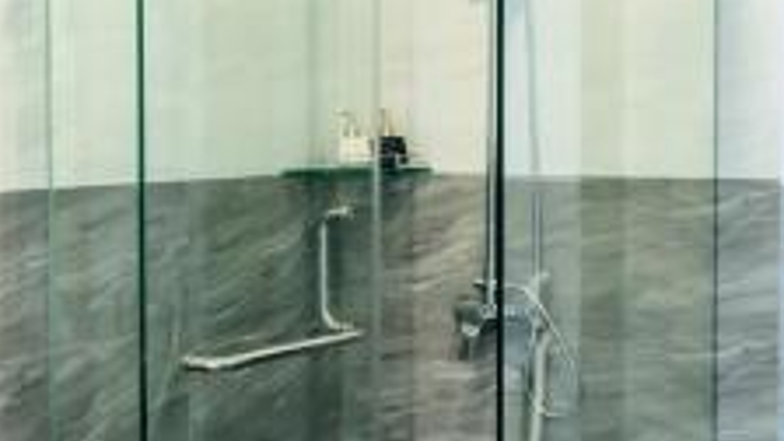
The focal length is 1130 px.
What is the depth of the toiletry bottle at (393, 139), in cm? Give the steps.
Opposite edges: (383, 108), (397, 172)
Real span: about 16.4 cm
Span in pixels = sqrt((397 - 383)^2 + (172 - 108)^2) = 66 px
Distance = focal length * real span / span in pixels = 1130 * 16.4 / 66 = 280.8 cm
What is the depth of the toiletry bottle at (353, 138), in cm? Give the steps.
Opposite edges: (351, 112), (351, 165)
Real span: about 11.6 cm
Span in pixels = 165 - 112 = 53 px
Distance = focal length * real span / span in pixels = 1130 * 11.6 / 53 = 247.3 cm
